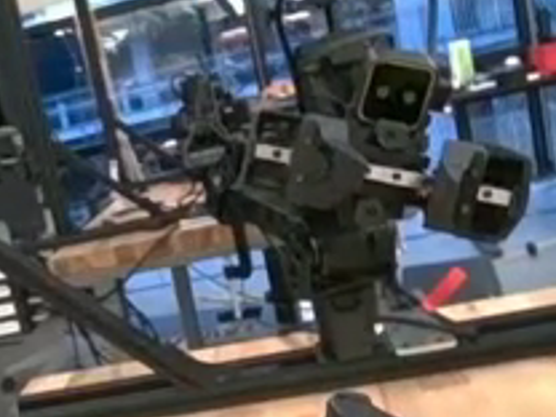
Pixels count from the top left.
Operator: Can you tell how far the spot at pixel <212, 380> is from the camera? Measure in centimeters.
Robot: 80.0 centimeters
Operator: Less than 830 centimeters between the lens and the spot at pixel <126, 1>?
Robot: Yes
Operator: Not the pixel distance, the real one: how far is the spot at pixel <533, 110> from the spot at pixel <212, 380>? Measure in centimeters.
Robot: 393.2 centimeters
